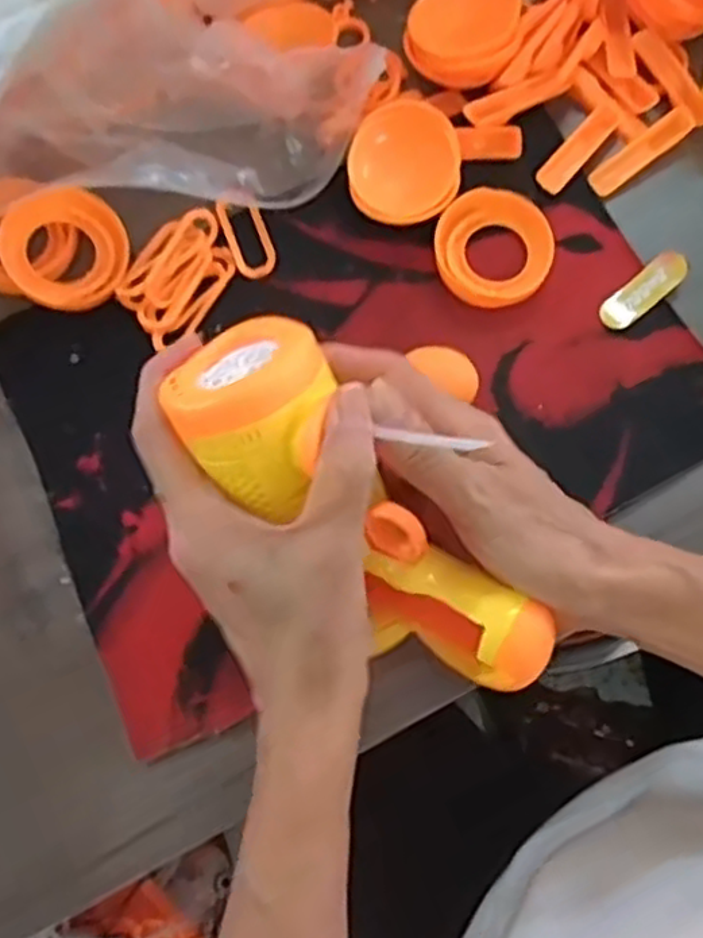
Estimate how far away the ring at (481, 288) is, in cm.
42.2
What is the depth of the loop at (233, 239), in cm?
43.1
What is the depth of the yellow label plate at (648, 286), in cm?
41.9
